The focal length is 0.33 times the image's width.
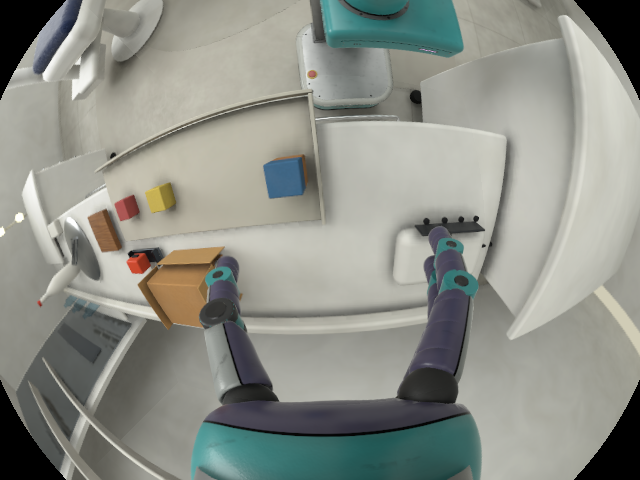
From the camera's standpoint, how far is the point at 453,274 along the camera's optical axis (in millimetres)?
68

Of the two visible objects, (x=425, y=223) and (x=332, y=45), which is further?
(x=425, y=223)

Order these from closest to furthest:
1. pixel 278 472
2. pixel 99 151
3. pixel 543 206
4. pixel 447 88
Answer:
pixel 278 472 < pixel 543 206 < pixel 447 88 < pixel 99 151

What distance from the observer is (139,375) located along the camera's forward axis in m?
1.026

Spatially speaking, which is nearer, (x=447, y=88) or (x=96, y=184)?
(x=447, y=88)

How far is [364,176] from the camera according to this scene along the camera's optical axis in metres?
0.430

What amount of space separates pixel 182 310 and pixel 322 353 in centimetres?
116.4

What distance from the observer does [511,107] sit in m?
0.306

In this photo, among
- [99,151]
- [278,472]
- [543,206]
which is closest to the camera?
[278,472]

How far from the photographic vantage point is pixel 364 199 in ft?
1.492

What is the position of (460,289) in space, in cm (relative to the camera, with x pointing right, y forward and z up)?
(4.9, 6.1, -1.7)

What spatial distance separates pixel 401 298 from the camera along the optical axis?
598 millimetres

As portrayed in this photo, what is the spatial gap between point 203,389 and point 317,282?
1313 mm

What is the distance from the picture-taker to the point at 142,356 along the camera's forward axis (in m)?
1.201

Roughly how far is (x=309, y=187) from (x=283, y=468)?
442 millimetres

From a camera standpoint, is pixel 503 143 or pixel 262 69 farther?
pixel 262 69

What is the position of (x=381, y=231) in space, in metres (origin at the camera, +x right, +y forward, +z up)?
(0.148, 0.491, 0.020)

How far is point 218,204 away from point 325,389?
1.218m

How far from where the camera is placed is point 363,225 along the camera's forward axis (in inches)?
19.11

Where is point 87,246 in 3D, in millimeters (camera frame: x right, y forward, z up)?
(-1069, 537, -30)

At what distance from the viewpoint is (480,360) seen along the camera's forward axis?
3.273 feet

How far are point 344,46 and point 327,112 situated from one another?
31.88 inches

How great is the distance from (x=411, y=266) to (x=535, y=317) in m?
0.403
